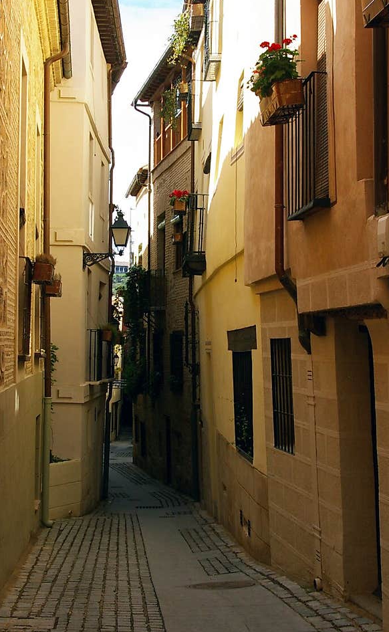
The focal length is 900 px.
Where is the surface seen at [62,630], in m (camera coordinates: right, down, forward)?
(-1.09, 2.60, 7.61)

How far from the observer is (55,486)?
16856mm

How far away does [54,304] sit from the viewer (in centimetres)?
1783

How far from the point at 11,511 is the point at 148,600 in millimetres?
2061

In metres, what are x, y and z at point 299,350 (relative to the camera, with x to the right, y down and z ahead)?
(1.09, 0.35, 9.39)

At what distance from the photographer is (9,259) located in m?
10.1

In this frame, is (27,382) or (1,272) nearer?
(1,272)

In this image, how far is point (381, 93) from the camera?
259 inches

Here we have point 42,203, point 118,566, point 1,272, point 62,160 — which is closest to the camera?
point 1,272

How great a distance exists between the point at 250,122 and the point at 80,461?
8407 mm

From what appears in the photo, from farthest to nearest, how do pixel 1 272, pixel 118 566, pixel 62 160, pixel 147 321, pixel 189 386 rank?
pixel 147 321 → pixel 189 386 → pixel 62 160 → pixel 118 566 → pixel 1 272

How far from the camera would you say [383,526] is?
682 centimetres

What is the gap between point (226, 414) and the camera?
50.2ft

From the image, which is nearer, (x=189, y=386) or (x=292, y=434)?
(x=292, y=434)

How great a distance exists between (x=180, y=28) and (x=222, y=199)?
5.91 m

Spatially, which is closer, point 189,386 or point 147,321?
point 189,386

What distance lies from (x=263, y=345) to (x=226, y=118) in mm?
5401

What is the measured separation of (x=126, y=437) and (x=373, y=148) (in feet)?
137

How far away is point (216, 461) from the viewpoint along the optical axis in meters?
16.9

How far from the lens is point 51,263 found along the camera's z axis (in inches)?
505

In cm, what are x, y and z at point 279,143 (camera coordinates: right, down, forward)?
(91, -184, 956)

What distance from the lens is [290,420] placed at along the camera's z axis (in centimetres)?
1001

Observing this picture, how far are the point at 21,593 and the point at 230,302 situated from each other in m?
6.52
